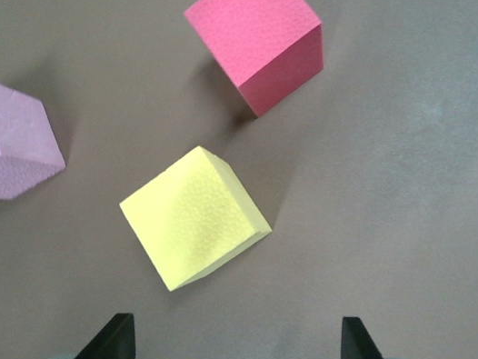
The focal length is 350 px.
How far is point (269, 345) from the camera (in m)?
0.251
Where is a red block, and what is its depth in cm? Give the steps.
Position in the image: (257, 39)
Endpoints: (219, 64), (305, 2)
Size in pixels = √((305 - 219)² + (64 - 2)²) = 106 px
Actual size ≈ 6.1 cm
Depth = focal length · actual size / size in pixels = 350 · 6.1 / 106 = 20.1 cm
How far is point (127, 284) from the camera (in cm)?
27.2
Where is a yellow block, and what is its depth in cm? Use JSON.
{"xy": [194, 217], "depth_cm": 19.6}
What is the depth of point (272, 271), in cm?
25.4
